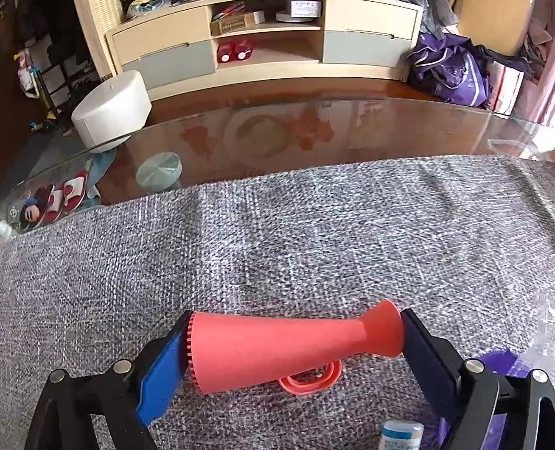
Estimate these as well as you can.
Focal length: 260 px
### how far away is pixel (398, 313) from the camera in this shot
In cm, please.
9.8 cm

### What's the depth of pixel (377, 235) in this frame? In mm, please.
152 mm

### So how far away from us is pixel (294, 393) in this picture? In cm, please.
10.1 cm

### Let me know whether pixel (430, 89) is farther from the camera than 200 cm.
No

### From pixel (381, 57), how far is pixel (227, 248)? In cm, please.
132.4 cm

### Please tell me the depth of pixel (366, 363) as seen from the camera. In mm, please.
110 mm

